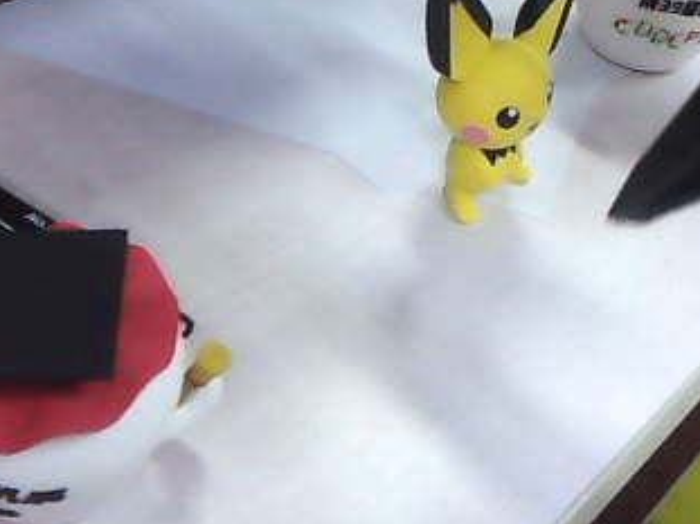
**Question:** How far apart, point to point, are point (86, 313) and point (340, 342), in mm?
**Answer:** approximately 83 mm

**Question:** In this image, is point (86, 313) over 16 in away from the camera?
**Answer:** no

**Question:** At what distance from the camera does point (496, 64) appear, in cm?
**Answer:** approximately 25.9 cm

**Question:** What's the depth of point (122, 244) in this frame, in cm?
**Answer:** approximately 19.7 cm

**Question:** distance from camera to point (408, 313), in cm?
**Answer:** approximately 26.2 cm

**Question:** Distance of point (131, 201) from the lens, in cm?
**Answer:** approximately 28.3 cm

